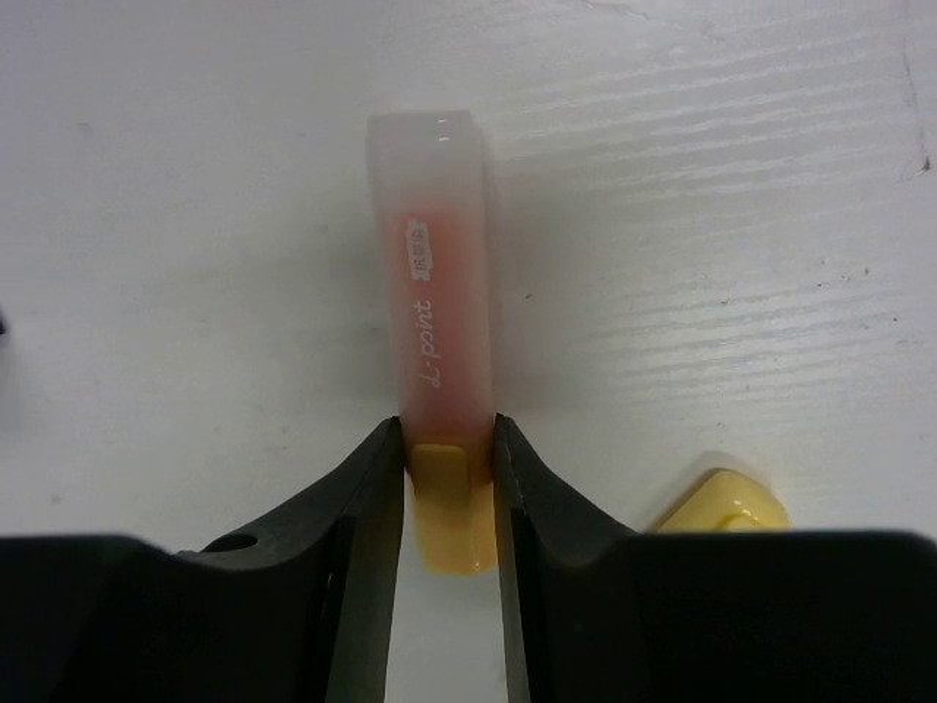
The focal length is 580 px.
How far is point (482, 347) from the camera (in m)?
0.14
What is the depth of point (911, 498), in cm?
15.8
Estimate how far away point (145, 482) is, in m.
0.19
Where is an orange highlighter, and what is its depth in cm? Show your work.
Position in the image: (437, 337)
Edge pixels: (427, 114), (439, 573)
Size in the image = sqrt((439 - 427)**2 + (573 - 114)**2) = 459 px
Physical size ~ 11.3 cm
Distance = focal length * physical size / size in the image = 580 * 11.3 / 459 = 14.3 cm
